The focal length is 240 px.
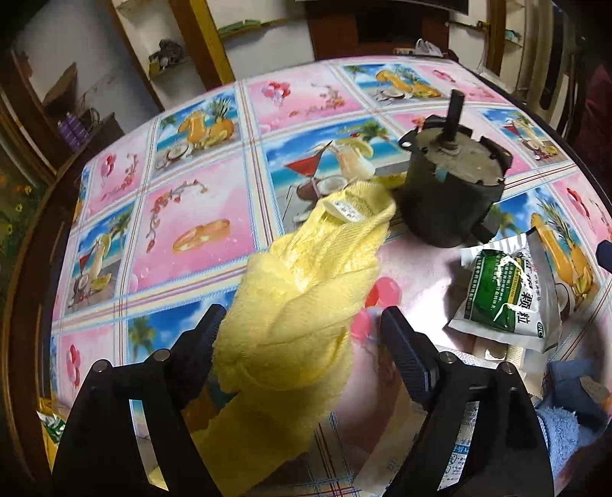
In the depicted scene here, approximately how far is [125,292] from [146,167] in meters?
0.174

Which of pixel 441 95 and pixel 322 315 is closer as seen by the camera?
pixel 322 315

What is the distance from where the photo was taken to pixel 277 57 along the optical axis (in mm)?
991

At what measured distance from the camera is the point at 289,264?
4.17 inches

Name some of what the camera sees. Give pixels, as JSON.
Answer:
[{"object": "yellow towel", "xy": [302, 291]}]

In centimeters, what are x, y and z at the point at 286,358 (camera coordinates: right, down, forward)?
(-0.5, 3.6, 7.2)

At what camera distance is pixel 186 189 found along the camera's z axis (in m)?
0.208

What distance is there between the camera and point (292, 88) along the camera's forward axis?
26.3cm

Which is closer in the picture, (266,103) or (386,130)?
(386,130)

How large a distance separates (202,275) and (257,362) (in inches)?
3.97

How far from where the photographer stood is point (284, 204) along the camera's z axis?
0.564ft

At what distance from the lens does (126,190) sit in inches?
9.23

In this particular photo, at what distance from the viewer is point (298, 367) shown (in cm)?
7.2

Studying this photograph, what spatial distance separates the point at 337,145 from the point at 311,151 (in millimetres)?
25

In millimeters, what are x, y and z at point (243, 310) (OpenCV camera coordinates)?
(-23, 23, 85)

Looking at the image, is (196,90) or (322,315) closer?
(322,315)

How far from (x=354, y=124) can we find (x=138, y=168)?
0.277 meters

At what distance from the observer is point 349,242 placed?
4.44 inches
